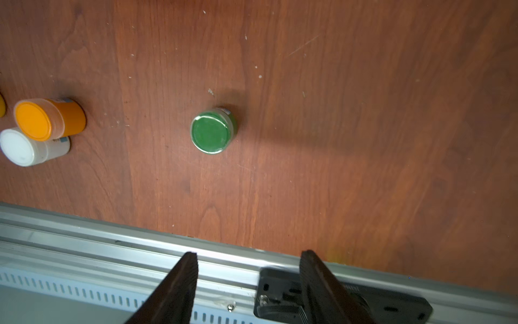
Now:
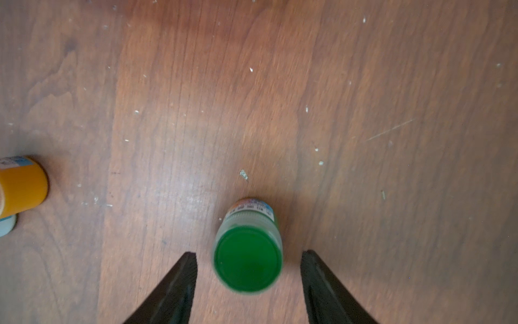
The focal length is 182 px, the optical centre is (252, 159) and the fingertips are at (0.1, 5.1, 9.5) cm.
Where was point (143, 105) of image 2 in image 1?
[135, 49]
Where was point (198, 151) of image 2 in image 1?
[178, 78]
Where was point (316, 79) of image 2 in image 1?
[250, 13]
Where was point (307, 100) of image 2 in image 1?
[245, 30]
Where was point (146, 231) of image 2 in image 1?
[154, 140]
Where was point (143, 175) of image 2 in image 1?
[145, 101]
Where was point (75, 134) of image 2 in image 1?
[95, 77]
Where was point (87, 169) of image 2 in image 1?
[108, 102]
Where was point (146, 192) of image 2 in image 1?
[149, 112]
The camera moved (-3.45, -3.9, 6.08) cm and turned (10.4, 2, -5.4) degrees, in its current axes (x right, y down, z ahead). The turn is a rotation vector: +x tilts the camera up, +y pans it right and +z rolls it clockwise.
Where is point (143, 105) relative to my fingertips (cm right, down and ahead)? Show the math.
Same point in image 1: (135, 49)
Lens distortion: small, but non-square pixels can throw off triangulation
Depth by eye ≈ 11.1 cm
Right of the camera ≈ -6.7 cm
Down from the camera ≈ -3.1 cm
Offset = (right, down, depth) - fingertips = (-6.7, -3.1, 11.1) - (0.1, 5.1, 9.5) = (-6.8, -8.2, 1.6) cm
Between the fingers? no
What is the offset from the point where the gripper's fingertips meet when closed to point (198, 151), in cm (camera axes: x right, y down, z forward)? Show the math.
Same point in image 1: (178, 78)
Lens distortion: small, but non-square pixels can throw off triangulation
Depth by eye ≈ 11.1 cm
Right of the camera = (x - centre x) · depth / focal length = (198 - 252) · 11.1 / 182 = -3.3 cm
Down from the camera = (y - centre y) · depth / focal length = (151 - 159) · 11.1 / 182 = -0.5 cm
Offset = (right, down, depth) - fingertips = (-3.3, -0.5, 11.1) - (0.1, 5.1, 9.5) = (-3.4, -5.6, 1.6) cm
Between the fingers? no
